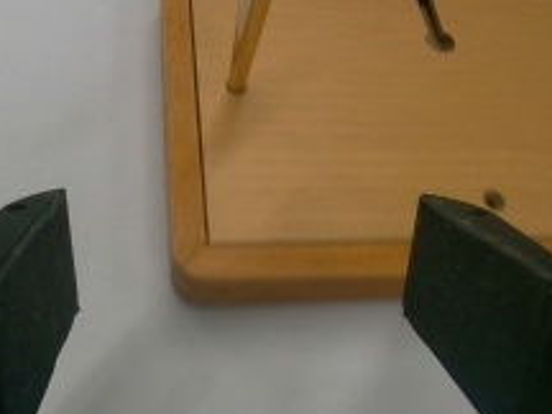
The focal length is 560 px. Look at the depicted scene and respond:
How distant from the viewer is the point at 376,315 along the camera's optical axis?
0.16 metres

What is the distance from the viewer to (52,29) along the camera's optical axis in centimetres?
18.9

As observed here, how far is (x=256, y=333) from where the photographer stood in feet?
0.49

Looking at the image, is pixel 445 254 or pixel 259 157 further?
pixel 259 157

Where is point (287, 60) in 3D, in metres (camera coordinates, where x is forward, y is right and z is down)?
(0.169, 0.003, -0.043)

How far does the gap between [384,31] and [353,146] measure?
4.8 centimetres

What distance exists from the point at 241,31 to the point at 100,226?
0.07 meters

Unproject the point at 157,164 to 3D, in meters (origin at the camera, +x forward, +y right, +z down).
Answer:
(0.170, -0.037, -0.013)

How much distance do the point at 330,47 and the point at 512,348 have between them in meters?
0.12

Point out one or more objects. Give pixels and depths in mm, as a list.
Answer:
- short brass peg (246, 26): 143 mm
- board (433, 131): 165 mm

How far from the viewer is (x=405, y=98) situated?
0.17 m

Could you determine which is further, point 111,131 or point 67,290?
point 111,131

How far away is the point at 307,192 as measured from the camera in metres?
0.15

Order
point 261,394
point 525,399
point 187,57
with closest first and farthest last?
point 525,399 → point 261,394 → point 187,57

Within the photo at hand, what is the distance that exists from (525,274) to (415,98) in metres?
0.10

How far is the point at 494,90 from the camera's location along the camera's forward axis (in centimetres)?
17.8

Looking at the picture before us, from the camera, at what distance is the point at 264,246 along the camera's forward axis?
13.6cm

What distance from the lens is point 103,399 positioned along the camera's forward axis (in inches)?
5.17
